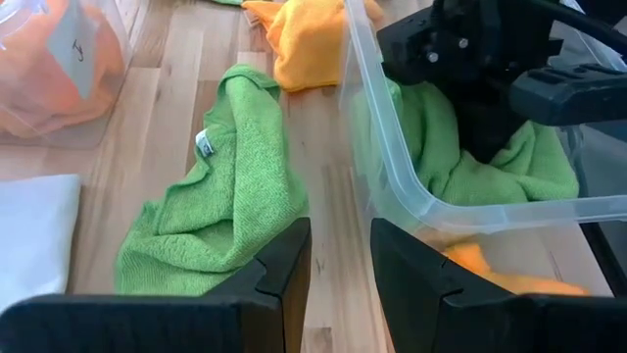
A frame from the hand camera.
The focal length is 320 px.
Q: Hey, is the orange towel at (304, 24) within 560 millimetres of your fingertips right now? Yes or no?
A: yes
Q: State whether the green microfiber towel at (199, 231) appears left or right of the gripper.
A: left
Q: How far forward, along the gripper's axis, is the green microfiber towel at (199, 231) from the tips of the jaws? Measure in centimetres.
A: 14.0 centimetres
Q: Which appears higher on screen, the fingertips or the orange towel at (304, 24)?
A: the orange towel at (304, 24)
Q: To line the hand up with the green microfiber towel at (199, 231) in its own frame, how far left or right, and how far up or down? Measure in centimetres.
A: 11.0 centimetres to the left, 7.8 centimetres down
